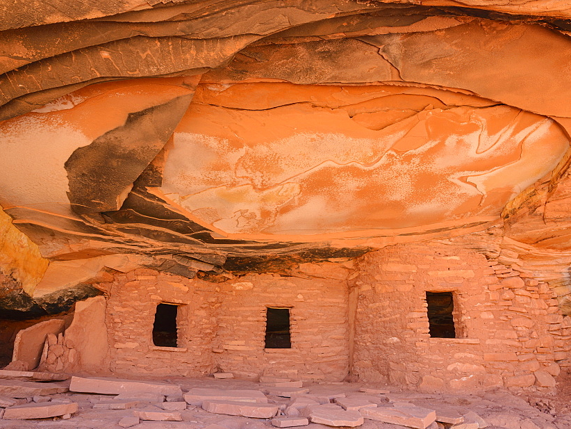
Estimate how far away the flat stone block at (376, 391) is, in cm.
496.1
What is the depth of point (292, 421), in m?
3.654
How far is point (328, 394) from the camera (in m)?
4.789
